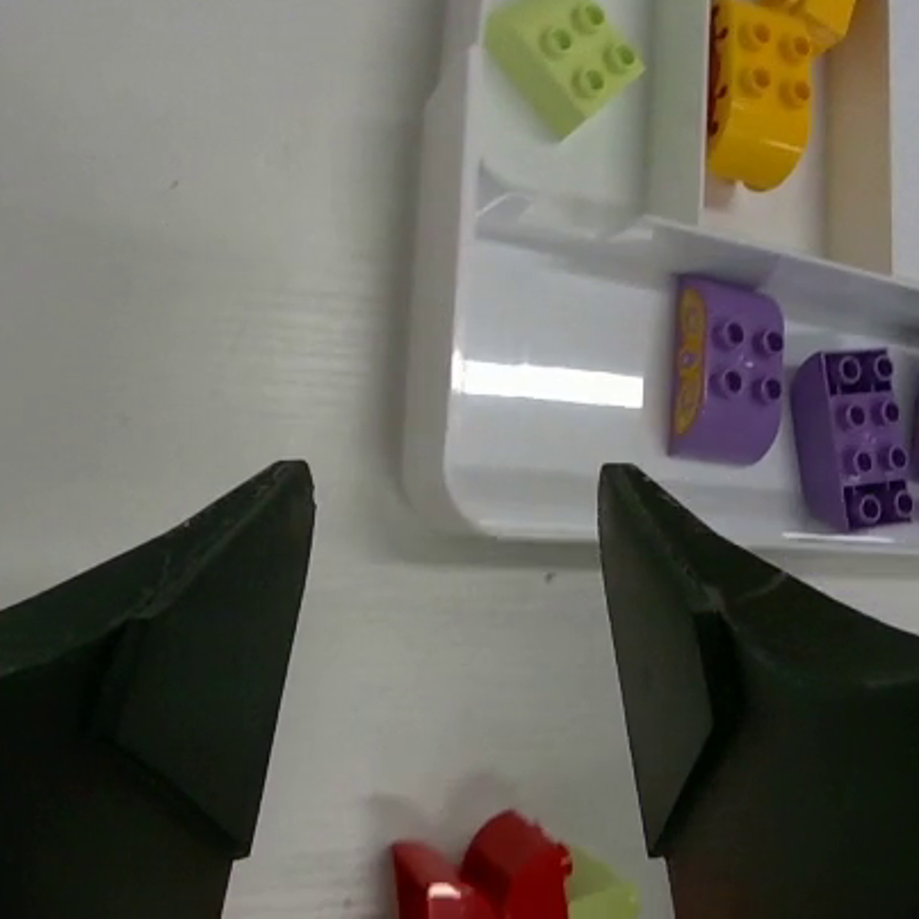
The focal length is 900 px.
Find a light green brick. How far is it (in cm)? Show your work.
Pixel: (591, 879)
Opposite edges: (566, 882), (628, 882)
Span in the image = 628 - 566 = 62 px
Real span ≈ 1.7 cm
Depth = focal length × real span / span in the image = 900 × 1.7 / 62 = 24.7 cm
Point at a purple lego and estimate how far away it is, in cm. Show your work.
Pixel: (844, 407)
Opposite edges: (837, 352), (864, 528)
Span in the image = √((864 - 837)² + (528 - 352)²) = 178 px
Real span ≈ 6.0 cm
Depth = focal length × real span / span in the image = 900 × 6.0 / 178 = 30.3 cm
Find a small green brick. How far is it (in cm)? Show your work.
Pixel: (555, 42)
Opposite edges: (516, 85), (605, 14)
Span in the image = √((605 - 516)² + (85 - 14)²) = 114 px
Real span ≈ 3.6 cm
Depth = focal length × real span / span in the image = 900 × 3.6 / 114 = 28.4 cm
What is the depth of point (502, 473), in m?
0.277
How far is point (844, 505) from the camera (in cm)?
30.1
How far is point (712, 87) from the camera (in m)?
0.291
